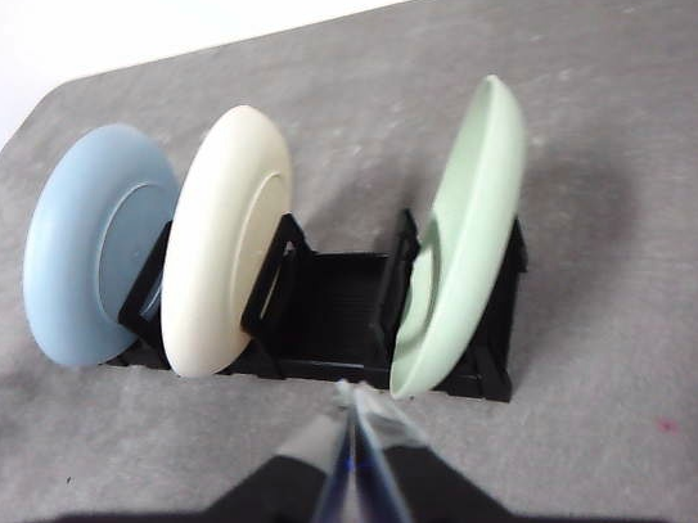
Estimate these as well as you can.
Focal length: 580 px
What is the real-world size of the blue plate at its longest?
Approximately 7.4 in.
How far is the blue plate from me, looking through this camera?
It's roughly 16.2 in from the lens.
If I'm looking through this camera, how far away is the rack?
About 19.1 in.
